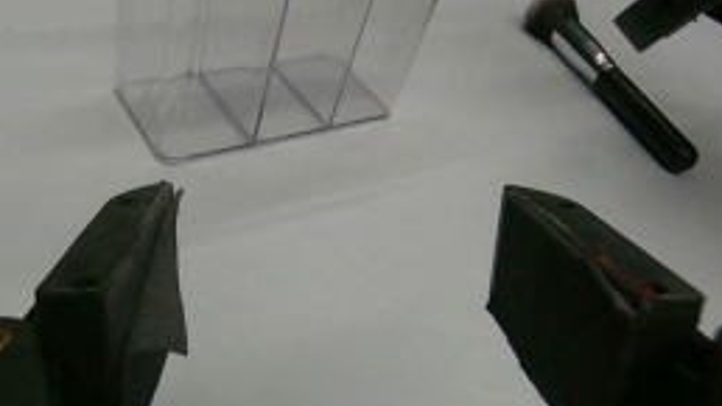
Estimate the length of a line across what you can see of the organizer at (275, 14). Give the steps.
Actual size: about 13.3 cm
Edges: (118, 14), (432, 14)
Size in the image = 432 - 118 = 314 px
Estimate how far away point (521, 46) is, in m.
0.406
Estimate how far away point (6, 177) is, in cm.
22.2
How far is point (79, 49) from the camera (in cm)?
29.4
